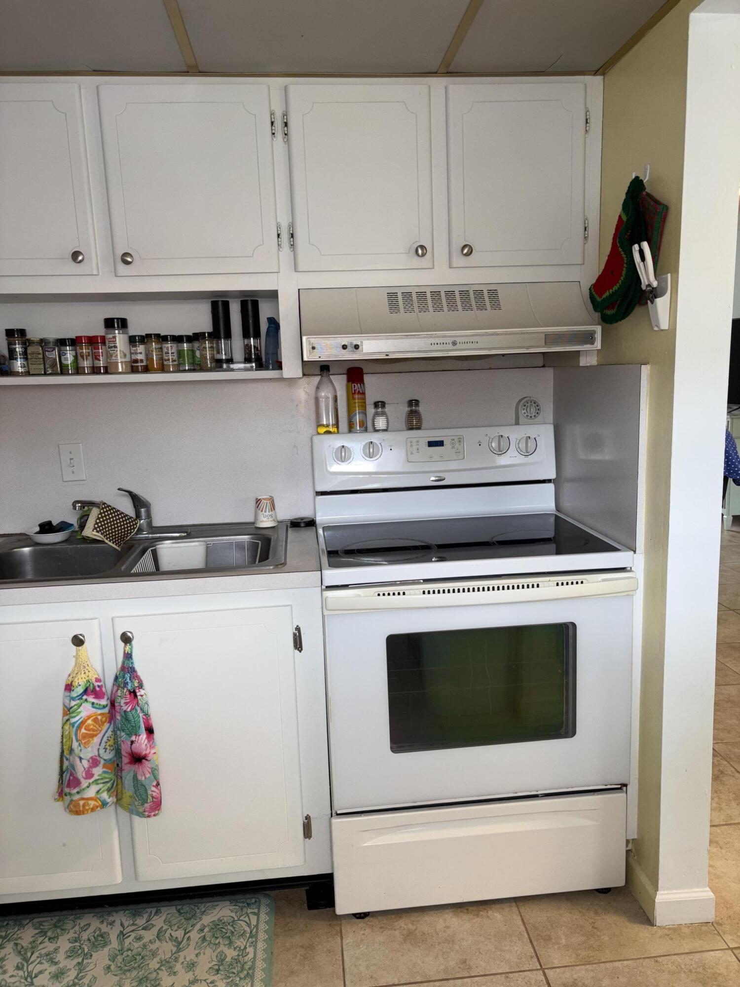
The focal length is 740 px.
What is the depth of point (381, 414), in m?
2.26
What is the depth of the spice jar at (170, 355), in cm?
207.0
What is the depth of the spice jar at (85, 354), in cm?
209.3
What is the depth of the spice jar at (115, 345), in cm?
205.4
